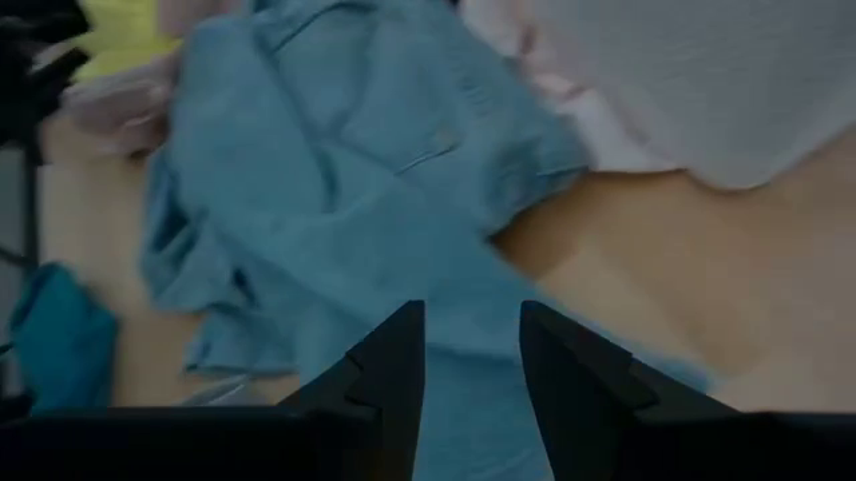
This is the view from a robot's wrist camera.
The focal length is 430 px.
How far is the pink garment located at (498,19) from where the picture was taken in centimeters? Roughly is fine. Leave out the unit.

30

What's the spacing between the jaw tips and the teal garment located at (364,147) in centimeters? Roughly is fine. Leave out the unit.

19

You're trying to reach the pink garment located at (498,19). Move left or right?

right

